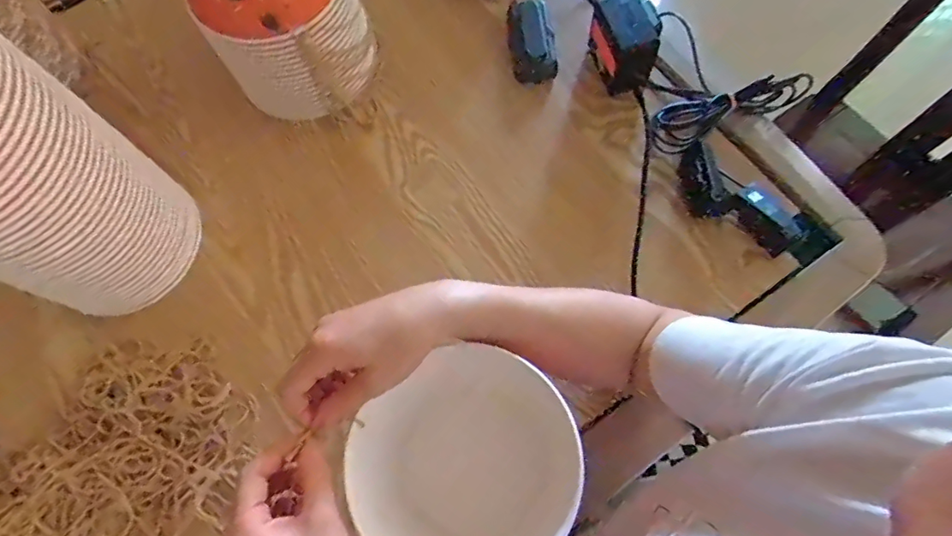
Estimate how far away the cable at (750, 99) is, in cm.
59.2
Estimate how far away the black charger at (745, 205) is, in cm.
54.7
